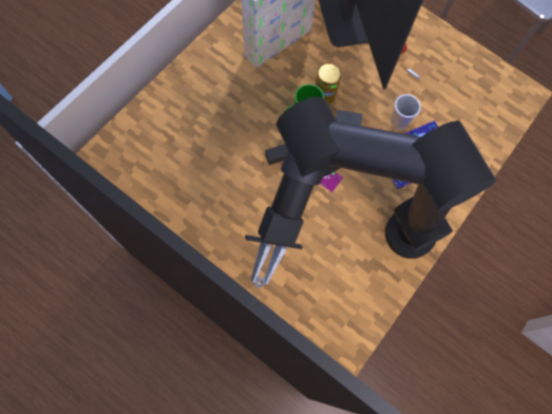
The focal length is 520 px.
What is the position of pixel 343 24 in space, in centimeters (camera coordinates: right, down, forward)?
(19.8, -53.5, 151.8)

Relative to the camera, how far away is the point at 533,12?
2056mm

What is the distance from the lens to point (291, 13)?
53.93 inches

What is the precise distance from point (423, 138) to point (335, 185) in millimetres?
581

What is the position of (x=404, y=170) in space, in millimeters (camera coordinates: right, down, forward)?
(204, -58, 811)

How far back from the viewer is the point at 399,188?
1.365 metres

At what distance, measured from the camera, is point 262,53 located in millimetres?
1429

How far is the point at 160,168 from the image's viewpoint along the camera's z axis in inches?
53.74

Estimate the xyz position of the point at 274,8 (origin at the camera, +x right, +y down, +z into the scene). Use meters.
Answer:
(-0.002, -0.494, 1.299)

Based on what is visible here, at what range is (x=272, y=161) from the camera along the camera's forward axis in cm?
135.7

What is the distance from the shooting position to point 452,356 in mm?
2049

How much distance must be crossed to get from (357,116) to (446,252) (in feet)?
3.349

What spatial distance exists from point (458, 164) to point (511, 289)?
1.613m

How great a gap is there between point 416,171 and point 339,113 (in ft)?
2.153

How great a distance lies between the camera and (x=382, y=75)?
1357 millimetres

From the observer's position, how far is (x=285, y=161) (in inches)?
35.58
